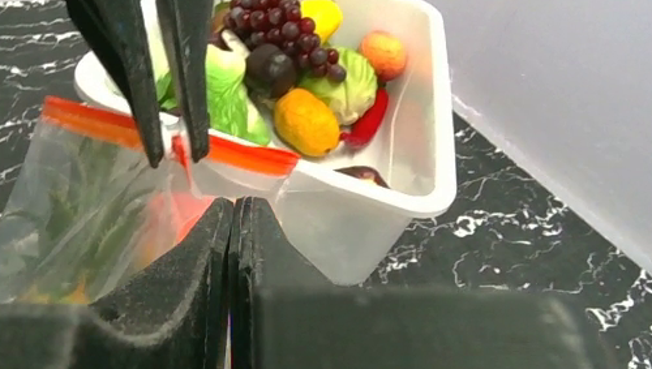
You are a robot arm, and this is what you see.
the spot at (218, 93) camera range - 56 cm
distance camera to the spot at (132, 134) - 20 cm
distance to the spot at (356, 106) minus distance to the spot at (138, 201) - 48 cm
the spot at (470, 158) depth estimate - 78 cm
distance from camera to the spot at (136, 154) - 20 cm
